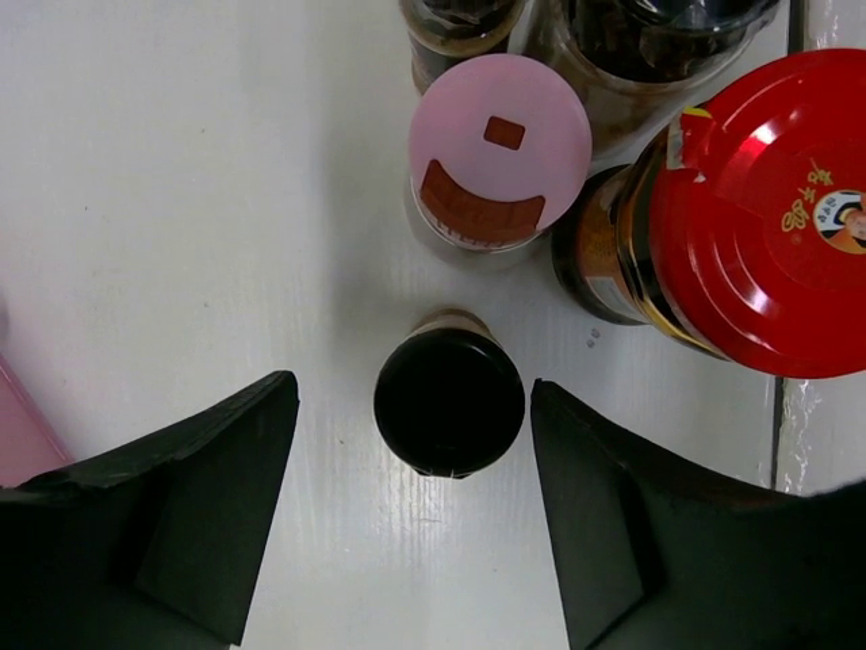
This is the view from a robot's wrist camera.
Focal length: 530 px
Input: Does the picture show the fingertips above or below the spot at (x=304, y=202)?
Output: Below.
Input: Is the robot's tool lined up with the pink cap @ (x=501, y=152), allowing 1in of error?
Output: Nope.
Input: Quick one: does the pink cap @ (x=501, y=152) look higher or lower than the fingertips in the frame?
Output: Higher.
